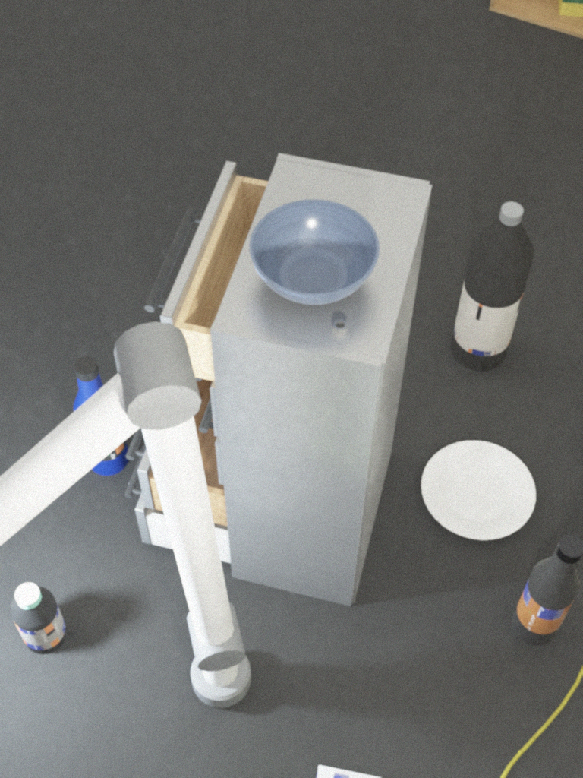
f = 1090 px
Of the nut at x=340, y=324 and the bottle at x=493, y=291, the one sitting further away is the bottle.
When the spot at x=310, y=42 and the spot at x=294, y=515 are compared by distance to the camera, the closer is the spot at x=294, y=515.
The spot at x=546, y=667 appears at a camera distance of 1.42 metres.
